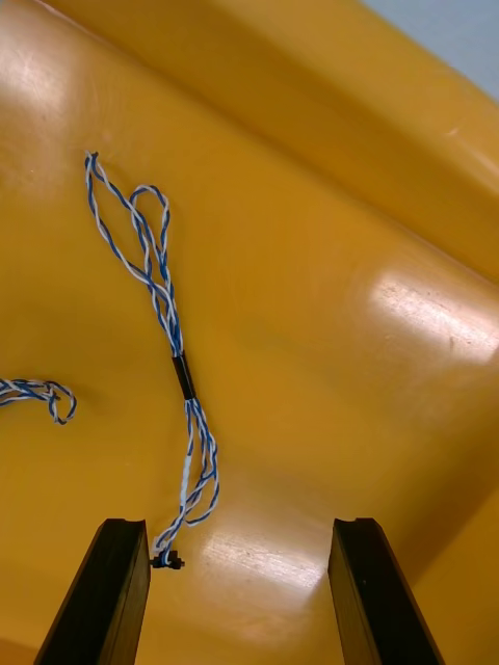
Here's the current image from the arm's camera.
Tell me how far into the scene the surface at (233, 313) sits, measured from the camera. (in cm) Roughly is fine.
16 centimetres
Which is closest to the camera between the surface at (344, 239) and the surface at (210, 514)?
The surface at (344, 239)
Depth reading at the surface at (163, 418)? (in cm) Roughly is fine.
17 centimetres
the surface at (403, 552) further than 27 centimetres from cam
No
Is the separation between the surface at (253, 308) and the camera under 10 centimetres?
No
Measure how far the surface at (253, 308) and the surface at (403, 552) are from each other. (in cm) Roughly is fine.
15 centimetres
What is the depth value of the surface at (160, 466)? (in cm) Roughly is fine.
18 centimetres
